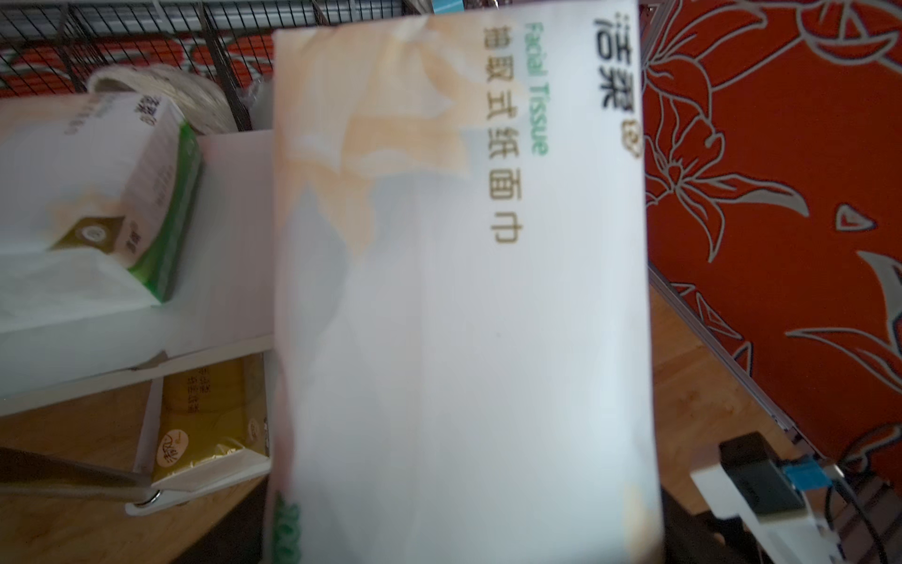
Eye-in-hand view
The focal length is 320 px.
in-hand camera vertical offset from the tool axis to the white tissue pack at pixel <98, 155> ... Up: 65 millimetres
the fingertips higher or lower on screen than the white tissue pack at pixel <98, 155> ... Lower
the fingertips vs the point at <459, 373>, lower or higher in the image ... Lower
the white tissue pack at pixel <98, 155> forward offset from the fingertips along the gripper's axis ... 113 millimetres
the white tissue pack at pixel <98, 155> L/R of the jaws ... Left
